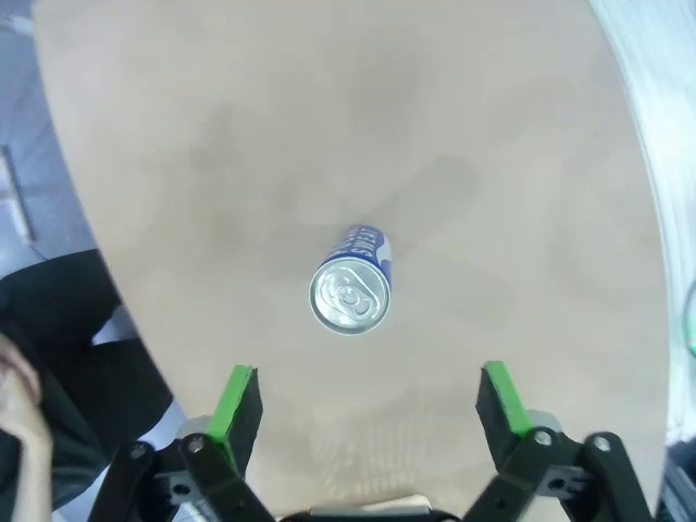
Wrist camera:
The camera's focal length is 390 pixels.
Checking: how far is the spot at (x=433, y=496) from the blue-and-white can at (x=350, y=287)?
0.363 meters

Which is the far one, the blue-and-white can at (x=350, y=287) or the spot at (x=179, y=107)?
The spot at (x=179, y=107)

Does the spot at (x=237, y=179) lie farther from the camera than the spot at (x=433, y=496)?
No

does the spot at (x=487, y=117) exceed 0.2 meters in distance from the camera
Yes

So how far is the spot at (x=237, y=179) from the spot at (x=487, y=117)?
0.240 meters

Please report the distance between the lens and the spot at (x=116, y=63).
0.338 meters

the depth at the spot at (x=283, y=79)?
0.332 meters

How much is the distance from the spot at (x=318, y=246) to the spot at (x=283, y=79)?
0.161 meters

